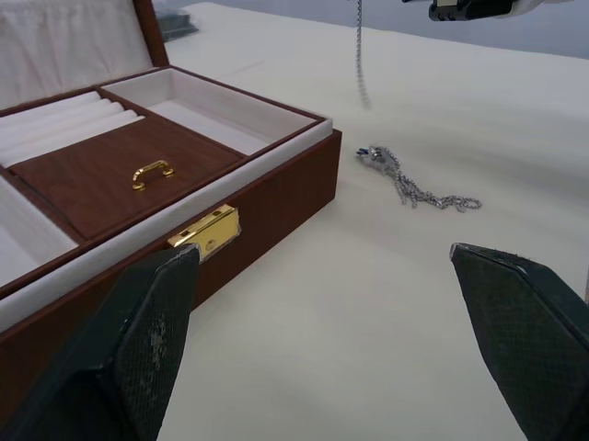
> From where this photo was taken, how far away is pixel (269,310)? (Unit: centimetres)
17.8 centimetres
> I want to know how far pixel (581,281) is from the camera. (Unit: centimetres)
19.1 centimetres
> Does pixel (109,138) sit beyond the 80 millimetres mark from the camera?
Yes
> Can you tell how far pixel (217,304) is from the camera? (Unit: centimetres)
18.2 centimetres
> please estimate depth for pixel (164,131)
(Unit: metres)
0.200 metres
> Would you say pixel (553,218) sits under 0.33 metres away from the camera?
Yes
